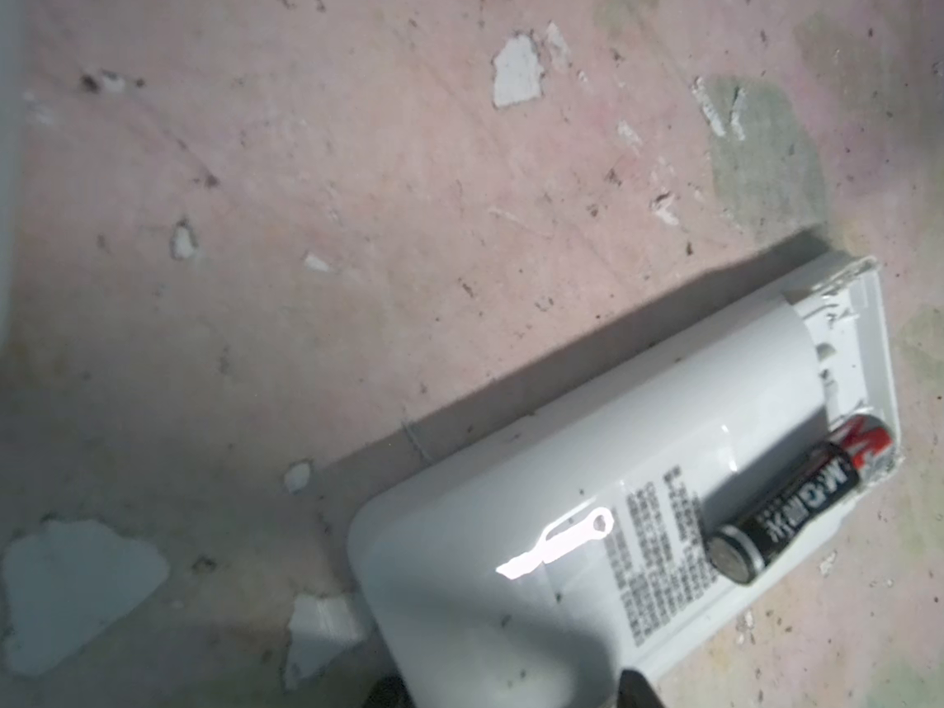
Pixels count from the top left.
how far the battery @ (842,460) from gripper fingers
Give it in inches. Distance is 3.1 in.
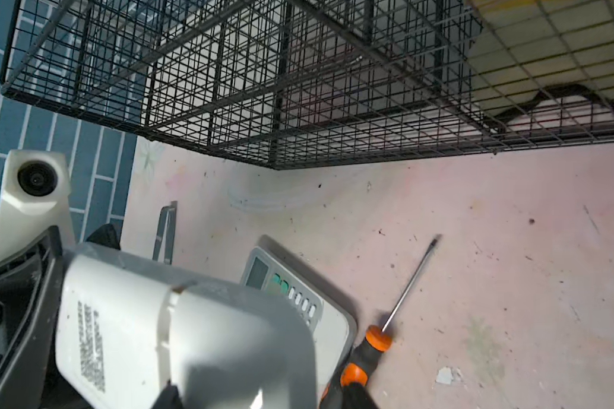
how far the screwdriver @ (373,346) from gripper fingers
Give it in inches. Distance is 8.6 in.
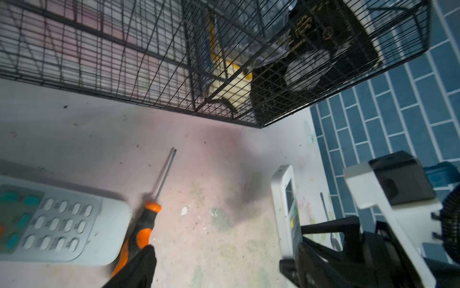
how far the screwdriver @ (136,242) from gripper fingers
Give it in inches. Distance is 4.6 in.
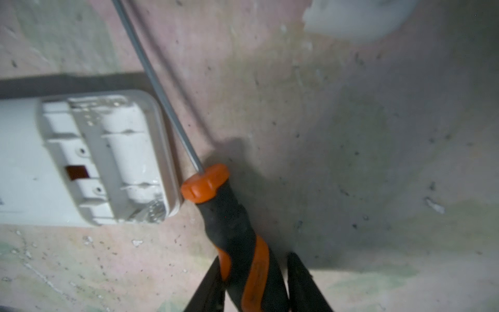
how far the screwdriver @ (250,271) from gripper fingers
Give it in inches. Distance is 0.8 in.
